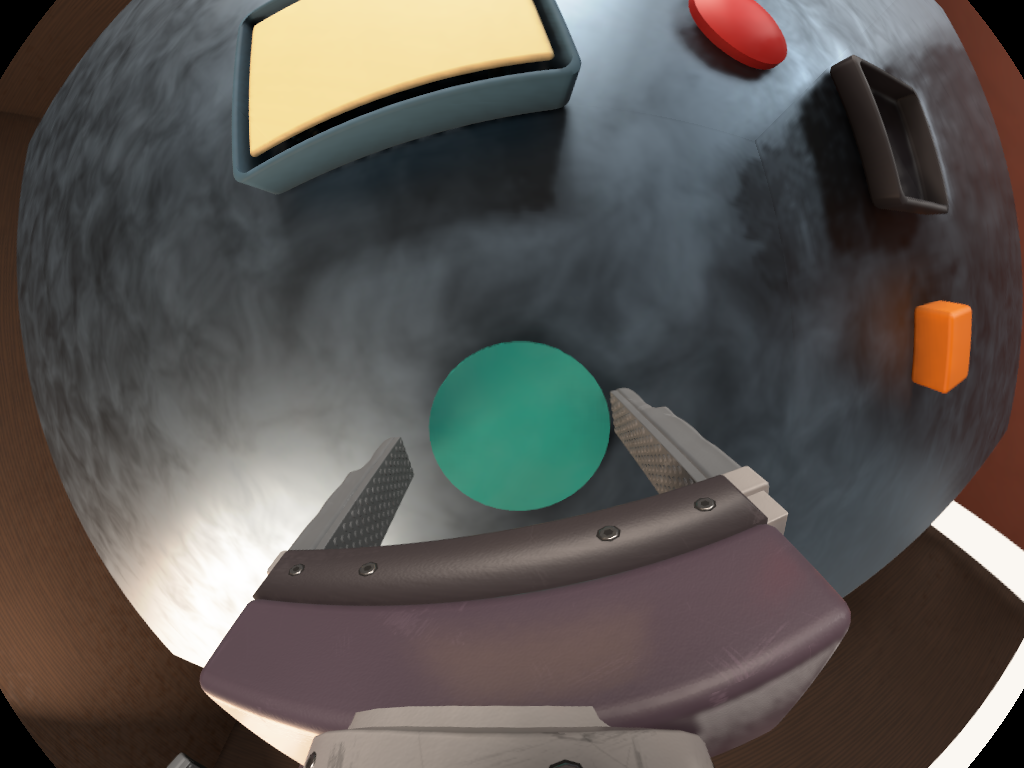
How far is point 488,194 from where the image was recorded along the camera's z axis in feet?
0.548

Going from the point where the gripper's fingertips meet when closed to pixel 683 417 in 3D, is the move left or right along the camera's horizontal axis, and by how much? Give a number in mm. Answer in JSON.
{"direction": "right", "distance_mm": 105}

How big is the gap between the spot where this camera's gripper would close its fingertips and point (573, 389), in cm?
4.2

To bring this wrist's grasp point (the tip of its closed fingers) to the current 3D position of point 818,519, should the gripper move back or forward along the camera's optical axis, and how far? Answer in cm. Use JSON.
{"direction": "forward", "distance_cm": 4.3}

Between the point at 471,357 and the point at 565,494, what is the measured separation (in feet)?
0.317

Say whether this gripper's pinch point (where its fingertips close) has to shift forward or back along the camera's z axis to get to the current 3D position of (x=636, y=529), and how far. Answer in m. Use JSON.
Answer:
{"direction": "back", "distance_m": 0.122}

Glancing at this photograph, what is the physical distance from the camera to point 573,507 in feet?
0.698

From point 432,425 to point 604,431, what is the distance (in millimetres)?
95

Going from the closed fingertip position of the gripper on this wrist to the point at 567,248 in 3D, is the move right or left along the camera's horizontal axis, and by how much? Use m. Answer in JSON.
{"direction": "right", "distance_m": 0.031}

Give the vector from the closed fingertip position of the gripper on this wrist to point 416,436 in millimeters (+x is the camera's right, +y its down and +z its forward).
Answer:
(-53, 3, 16)

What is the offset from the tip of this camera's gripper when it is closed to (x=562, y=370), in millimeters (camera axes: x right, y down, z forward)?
(28, -34, 1)

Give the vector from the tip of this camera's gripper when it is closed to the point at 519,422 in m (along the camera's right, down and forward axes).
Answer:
(0.006, -0.006, 0.008)

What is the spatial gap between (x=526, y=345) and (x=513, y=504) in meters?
0.094

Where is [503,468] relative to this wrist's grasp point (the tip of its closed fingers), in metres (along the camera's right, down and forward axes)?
(-0.003, 0.021, 0.015)

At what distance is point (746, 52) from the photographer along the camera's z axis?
12.6 cm

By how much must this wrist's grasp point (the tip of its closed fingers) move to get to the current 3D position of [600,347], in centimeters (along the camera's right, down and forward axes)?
(4.9, -4.6, 0.4)

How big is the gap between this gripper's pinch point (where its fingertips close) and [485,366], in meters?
0.038

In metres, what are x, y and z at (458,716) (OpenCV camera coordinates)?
(-0.006, 0.038, 0.028)

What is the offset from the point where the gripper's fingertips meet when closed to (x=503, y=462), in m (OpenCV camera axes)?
(-0.003, 0.017, 0.014)

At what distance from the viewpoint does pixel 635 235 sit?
17.2 cm
